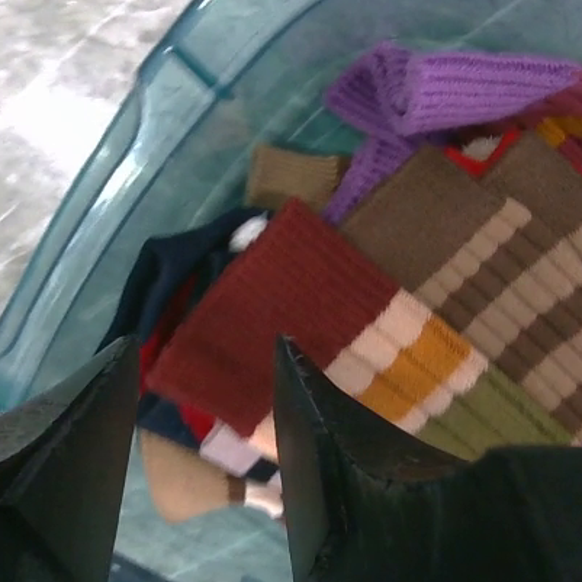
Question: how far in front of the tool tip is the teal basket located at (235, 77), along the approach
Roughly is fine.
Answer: 0.03 metres

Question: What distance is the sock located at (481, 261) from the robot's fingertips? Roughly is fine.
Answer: 0.08 metres

